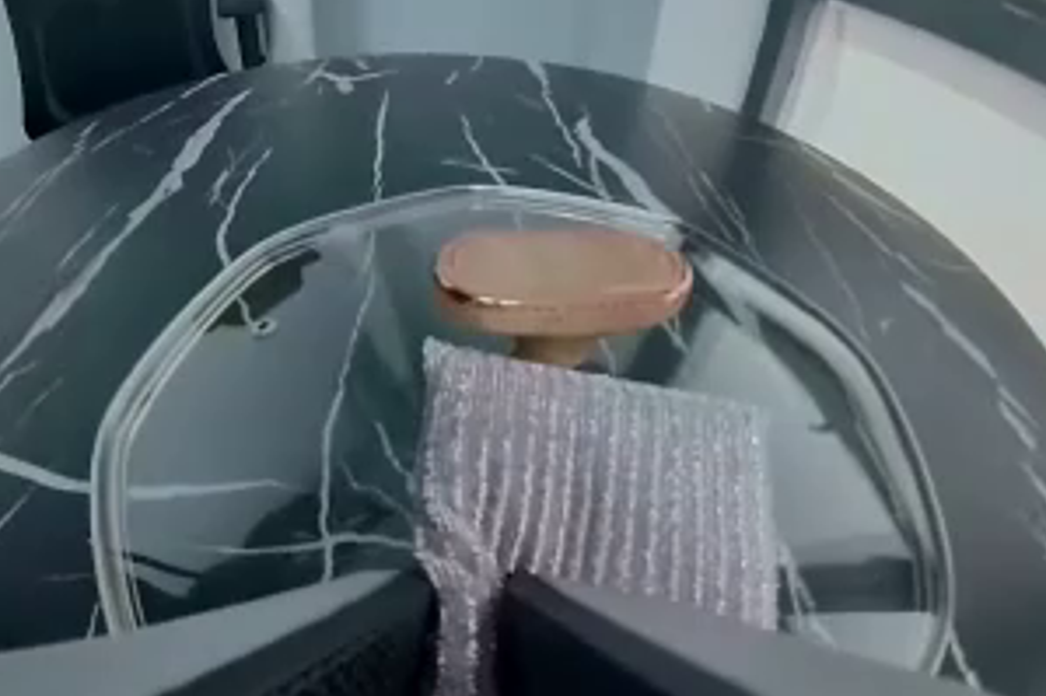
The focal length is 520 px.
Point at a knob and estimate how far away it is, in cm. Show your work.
Pixel: (554, 278)
Endpoints: (439, 295), (687, 295)
Apparent span = 687 − 439 = 248 px
Physical span ≈ 6.8 cm
Depth = focal length × physical span / apparent span = 520 × 6.8 / 248 = 14.3 cm
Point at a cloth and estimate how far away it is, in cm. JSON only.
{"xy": [592, 480], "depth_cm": 11.6}
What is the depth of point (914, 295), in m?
0.27
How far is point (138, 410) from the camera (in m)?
0.18
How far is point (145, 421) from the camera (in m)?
0.18
